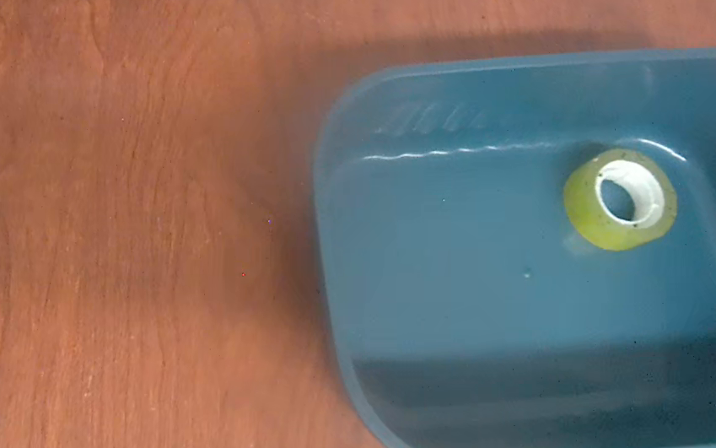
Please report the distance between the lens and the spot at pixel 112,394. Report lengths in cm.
Estimated at 26.5 centimetres.
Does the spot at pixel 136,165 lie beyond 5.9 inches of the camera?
Yes.
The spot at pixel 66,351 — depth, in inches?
The depth is 10.4 inches.
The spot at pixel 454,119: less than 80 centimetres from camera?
Yes.
